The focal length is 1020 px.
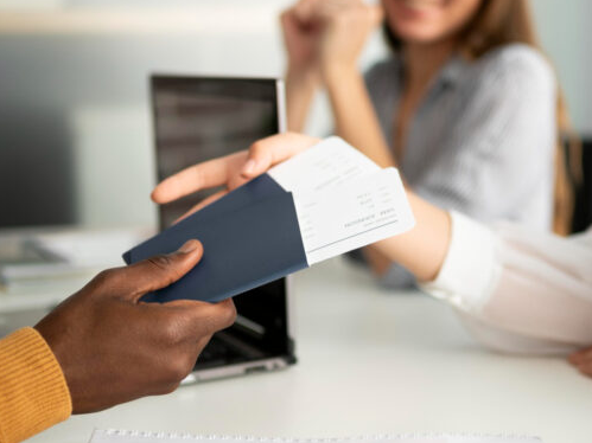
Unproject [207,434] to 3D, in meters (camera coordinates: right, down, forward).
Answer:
(-0.07, 0.17, 0.81)

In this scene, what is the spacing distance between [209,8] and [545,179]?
1.30 metres

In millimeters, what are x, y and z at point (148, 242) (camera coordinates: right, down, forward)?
(-118, 17, 838)

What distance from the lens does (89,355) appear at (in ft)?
2.35

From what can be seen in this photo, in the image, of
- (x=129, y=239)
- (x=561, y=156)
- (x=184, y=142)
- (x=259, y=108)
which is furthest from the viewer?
(x=561, y=156)

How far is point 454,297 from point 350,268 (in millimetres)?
596

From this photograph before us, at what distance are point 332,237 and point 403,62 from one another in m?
1.36

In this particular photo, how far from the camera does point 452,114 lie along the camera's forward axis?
71.8 inches

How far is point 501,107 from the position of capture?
1682 mm

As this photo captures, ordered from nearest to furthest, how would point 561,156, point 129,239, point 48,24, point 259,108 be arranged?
point 259,108 → point 129,239 → point 561,156 → point 48,24

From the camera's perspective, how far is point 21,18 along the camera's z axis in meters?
2.59

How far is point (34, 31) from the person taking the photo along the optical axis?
260 centimetres

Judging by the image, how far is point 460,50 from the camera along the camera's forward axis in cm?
192

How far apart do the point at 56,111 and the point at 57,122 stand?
0.03 m

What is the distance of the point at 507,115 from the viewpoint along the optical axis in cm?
167

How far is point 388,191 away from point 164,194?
228mm

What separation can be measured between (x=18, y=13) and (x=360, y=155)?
1957mm

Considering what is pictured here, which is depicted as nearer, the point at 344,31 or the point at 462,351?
the point at 462,351

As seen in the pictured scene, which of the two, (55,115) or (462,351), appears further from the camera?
(55,115)

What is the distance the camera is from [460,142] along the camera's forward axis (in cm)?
167

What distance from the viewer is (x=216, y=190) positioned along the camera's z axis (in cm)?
102

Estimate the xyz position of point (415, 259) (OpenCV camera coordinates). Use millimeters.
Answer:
(122, 39, 1032)

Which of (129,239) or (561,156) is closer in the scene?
(129,239)
